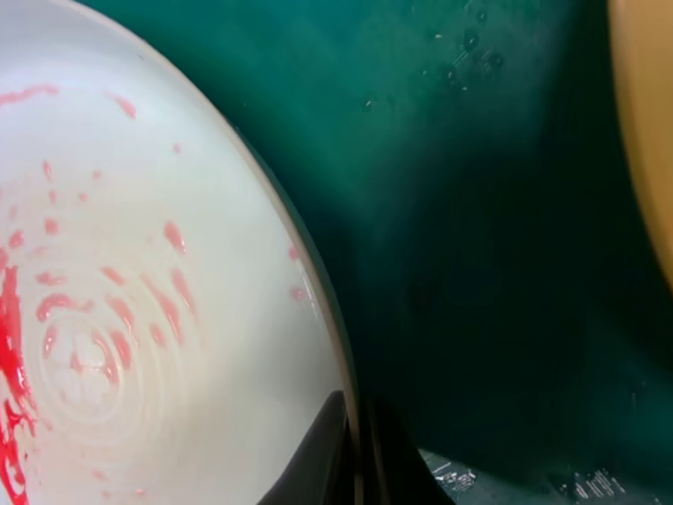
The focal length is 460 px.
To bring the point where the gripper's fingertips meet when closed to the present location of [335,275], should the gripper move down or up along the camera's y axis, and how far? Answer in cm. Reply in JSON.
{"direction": "up", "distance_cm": 3.0}

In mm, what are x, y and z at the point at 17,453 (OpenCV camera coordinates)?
(-104, 66, 152)

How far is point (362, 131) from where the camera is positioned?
0.093m

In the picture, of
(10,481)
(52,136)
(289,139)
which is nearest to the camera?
(289,139)

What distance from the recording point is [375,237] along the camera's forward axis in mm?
94

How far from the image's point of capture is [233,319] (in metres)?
0.109

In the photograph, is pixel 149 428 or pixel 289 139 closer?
pixel 289 139

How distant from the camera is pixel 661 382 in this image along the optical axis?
0.254ft

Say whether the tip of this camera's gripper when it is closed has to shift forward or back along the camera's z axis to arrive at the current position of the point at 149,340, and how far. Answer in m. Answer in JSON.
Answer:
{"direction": "forward", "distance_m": 0.027}

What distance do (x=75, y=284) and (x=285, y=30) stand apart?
0.292 feet

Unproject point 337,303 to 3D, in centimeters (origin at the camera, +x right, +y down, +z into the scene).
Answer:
(0.0, 1.1, 9.8)

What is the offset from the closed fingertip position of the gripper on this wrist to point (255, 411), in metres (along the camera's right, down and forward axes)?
(-0.023, 0.004, 0.016)

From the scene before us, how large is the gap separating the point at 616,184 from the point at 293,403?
3.13 inches

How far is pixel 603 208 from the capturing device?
78 mm

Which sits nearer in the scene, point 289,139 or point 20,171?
point 289,139

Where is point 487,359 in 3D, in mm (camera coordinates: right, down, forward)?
(30, 21, 89)

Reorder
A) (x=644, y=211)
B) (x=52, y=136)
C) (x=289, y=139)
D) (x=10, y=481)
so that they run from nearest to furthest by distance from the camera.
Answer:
(x=644, y=211)
(x=289, y=139)
(x=52, y=136)
(x=10, y=481)

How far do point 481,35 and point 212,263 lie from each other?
0.245 ft

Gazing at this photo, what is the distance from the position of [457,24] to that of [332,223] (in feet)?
0.148

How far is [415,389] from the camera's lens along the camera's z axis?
95mm

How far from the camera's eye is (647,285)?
0.076 m

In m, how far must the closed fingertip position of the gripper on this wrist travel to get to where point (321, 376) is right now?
0.011

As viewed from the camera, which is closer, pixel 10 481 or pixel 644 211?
pixel 644 211

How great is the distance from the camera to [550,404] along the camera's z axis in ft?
0.280

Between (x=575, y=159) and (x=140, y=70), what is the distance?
9.5 cm

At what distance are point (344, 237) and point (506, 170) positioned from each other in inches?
1.38

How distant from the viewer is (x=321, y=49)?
0.094 metres
